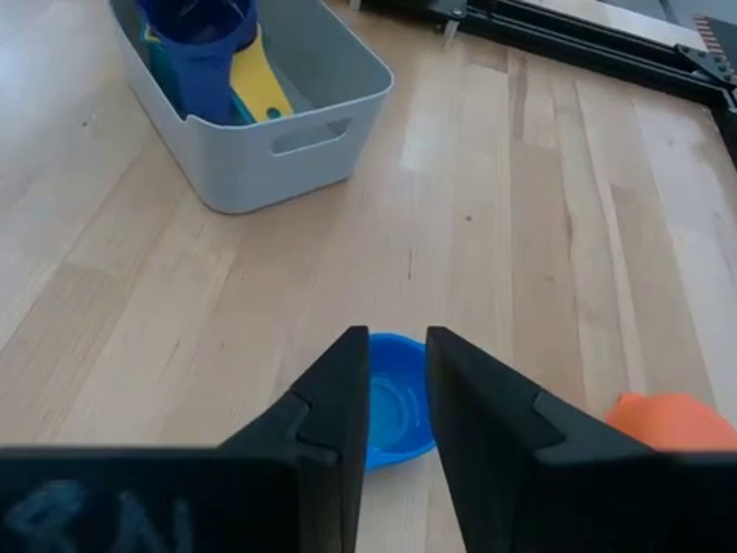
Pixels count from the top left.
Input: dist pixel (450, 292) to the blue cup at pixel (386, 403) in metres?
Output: 0.102
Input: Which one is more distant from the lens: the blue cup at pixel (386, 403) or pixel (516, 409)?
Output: blue cup at pixel (386, 403)
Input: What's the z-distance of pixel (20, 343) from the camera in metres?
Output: 0.252
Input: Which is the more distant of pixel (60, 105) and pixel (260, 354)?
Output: pixel (60, 105)
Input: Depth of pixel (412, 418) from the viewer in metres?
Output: 0.265
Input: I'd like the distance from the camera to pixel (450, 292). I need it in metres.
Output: 0.340
